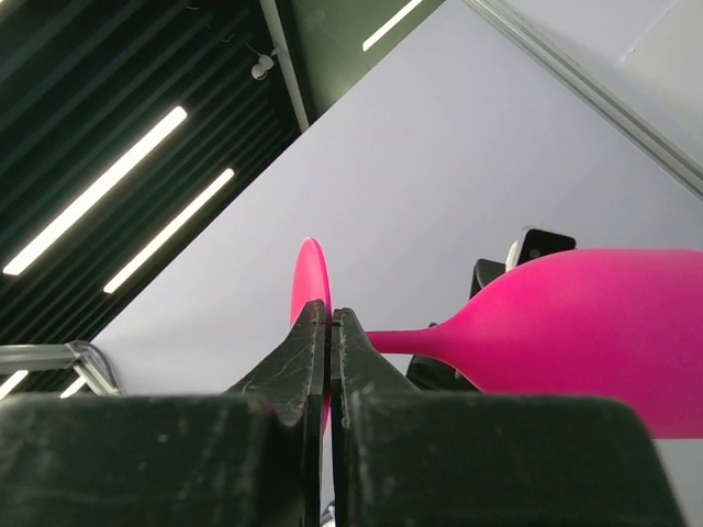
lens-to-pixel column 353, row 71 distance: 257 cm.
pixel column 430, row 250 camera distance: 86 cm.
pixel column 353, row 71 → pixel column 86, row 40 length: 137 cm.
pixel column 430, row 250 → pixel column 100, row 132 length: 171 cm.
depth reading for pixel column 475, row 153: 88 cm.
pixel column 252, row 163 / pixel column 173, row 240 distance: 69 cm.
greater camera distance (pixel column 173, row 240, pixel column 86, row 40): Pixel column 173, row 240.
